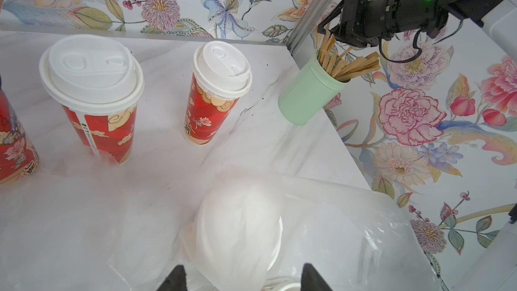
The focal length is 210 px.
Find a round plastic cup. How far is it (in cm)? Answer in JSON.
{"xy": [221, 76], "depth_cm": 27.3}
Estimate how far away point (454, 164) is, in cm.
50.0
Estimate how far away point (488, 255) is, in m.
0.261
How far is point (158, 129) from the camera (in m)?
0.402
